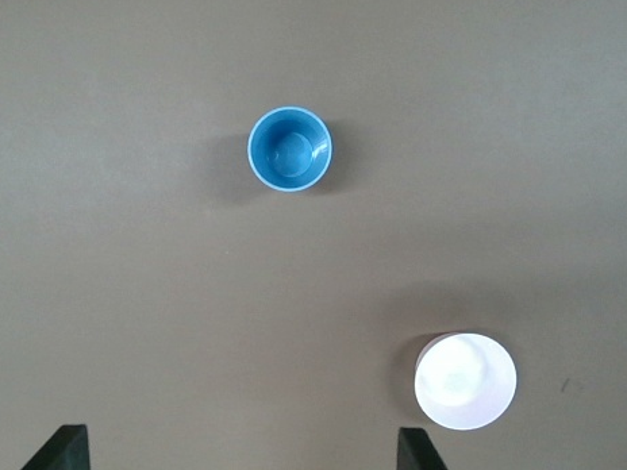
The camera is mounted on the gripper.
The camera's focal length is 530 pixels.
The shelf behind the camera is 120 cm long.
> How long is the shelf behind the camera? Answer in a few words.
120 cm
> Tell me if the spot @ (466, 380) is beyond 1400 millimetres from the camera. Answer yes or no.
No
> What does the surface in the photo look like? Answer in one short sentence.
It is a plain, flat, greyish-brown surface.
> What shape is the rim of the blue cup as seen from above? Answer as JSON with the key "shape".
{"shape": "circle"}
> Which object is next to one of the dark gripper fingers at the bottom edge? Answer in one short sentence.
The white object is next to the right-hand gripper finger.
